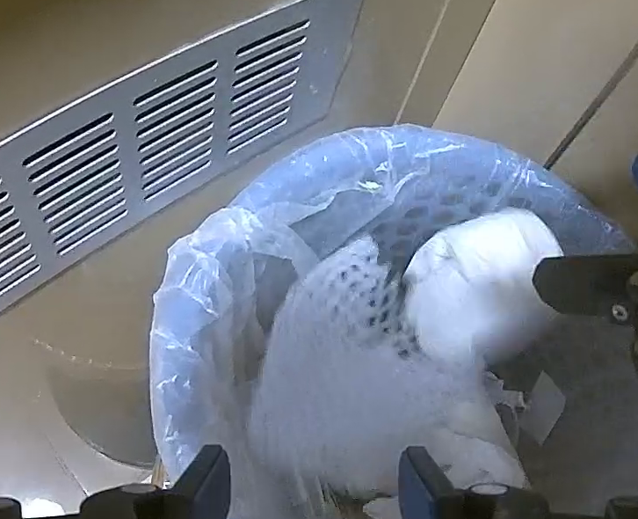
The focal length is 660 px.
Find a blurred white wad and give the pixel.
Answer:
(474,281)

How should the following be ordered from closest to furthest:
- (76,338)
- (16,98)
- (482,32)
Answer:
(16,98) → (76,338) → (482,32)

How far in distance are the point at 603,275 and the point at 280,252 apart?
15.3 cm

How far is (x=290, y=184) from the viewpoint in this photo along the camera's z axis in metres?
0.285

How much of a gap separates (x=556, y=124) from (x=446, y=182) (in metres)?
0.064

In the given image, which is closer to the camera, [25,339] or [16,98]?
[16,98]

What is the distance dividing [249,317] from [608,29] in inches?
8.11

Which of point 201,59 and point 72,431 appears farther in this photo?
point 72,431

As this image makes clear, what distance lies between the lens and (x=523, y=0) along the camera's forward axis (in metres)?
0.282

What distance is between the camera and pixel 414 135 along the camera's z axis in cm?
30.4

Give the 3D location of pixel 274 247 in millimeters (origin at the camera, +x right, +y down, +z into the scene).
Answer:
(-19, -5, 285)

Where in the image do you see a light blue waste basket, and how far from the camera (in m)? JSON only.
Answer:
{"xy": [182, 307], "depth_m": 0.252}

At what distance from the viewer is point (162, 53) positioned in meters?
0.177

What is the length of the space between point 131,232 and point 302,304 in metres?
0.092

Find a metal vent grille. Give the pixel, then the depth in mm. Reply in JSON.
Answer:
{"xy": [54, 209], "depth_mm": 199}

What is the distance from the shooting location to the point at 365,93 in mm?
285

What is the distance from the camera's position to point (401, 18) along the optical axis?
0.251 m

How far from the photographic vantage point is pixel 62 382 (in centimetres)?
30.2

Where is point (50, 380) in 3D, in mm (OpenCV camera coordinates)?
(-129, 56, 290)

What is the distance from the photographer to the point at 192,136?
0.729 ft
